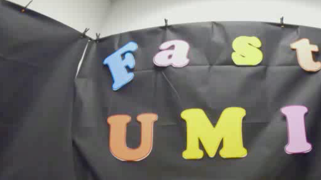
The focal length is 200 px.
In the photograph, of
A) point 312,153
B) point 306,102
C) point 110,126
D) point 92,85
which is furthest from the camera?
point 92,85

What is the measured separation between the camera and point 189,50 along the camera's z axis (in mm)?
1259

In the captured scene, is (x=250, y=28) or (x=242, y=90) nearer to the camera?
(x=242, y=90)

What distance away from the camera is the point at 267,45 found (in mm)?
1119

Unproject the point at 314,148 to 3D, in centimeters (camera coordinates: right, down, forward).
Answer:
(80.9, 31.7, 77.8)

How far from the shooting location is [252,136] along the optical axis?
0.940m

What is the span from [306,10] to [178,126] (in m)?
1.370

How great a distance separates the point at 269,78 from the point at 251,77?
0.106 m

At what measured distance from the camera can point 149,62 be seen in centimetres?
130.7

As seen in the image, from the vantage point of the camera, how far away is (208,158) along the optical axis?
3.198 feet

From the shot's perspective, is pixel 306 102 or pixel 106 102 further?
pixel 106 102

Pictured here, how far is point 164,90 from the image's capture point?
3.932 feet

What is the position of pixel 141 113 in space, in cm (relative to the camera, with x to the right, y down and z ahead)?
(-11.3, 15.3, 118.4)

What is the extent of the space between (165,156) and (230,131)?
1.293 feet

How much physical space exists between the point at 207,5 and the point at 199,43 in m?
0.440

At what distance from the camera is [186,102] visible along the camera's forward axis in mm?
1125

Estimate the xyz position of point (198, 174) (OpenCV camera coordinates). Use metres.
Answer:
(0.187, 0.511, 0.952)

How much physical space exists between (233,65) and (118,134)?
2.672ft

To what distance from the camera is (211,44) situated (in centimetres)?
123.2

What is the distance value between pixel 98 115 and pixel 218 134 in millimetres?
758

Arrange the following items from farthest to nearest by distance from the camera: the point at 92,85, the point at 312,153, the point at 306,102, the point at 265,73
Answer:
1. the point at 92,85
2. the point at 265,73
3. the point at 306,102
4. the point at 312,153

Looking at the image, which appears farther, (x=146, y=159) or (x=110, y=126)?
(x=110, y=126)

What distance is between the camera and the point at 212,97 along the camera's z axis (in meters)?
1.089
